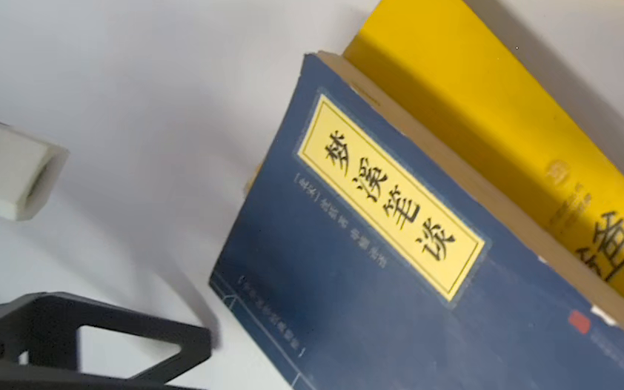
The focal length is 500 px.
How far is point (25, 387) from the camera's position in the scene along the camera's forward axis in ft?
0.617

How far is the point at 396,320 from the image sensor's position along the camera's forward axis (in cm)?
20.7

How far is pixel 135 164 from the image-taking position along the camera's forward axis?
34.4 cm

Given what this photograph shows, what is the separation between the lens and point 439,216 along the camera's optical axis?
0.185 metres

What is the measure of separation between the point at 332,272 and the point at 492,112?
0.312ft

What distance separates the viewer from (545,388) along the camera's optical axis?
16.7cm

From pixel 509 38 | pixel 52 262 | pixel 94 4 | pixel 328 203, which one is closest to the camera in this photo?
pixel 509 38

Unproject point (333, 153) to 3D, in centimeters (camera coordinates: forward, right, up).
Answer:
(21.8, 1.1, 1.7)

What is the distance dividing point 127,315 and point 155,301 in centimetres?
3.9

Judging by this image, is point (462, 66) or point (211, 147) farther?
point (211, 147)

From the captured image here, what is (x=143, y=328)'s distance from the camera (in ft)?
0.981

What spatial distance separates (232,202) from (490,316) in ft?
0.534

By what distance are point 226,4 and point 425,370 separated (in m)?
0.208

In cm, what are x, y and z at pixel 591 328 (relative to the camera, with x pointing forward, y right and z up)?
(15.3, 9.3, -4.3)

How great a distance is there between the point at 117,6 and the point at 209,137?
4.33 inches

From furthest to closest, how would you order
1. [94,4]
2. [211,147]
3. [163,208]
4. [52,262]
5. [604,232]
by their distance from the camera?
[52,262], [94,4], [163,208], [211,147], [604,232]

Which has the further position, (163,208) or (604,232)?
(163,208)

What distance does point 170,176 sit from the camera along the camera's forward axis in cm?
32.5

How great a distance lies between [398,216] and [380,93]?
5.1cm

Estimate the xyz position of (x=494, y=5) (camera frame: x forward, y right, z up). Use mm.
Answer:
(195, 76, 75)

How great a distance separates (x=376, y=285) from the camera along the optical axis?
0.695 ft

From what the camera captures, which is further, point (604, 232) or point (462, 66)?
point (462, 66)

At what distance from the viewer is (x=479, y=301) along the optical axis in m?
0.180
